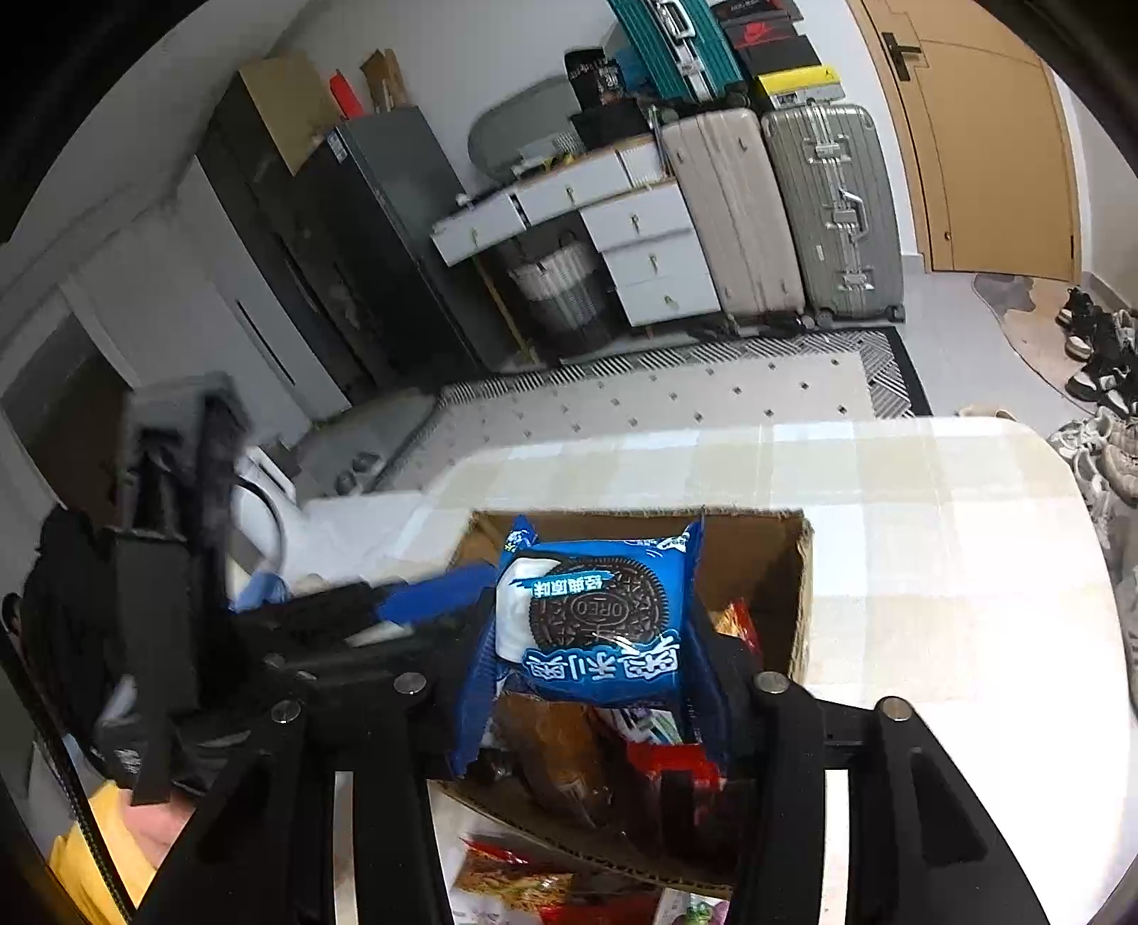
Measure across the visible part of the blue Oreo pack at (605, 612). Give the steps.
Actual size ≈ 4.8 cm
Opposite edges: (495, 609), (684, 615)
Size in pixels = √((684 − 495)² + (615 − 609)²) = 189 px
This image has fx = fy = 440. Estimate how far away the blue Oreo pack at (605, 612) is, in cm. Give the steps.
Distance from the camera = focal length × actual size / size in pixels = 440 × 4.8 / 189 = 11.2 cm
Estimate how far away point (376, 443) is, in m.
2.229
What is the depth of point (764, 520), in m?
0.195
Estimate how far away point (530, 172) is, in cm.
139.4
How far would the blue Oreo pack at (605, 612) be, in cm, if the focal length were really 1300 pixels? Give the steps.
Distance from the camera = focal length × actual size / size in pixels = 1300 × 4.8 / 189 = 33.0 cm
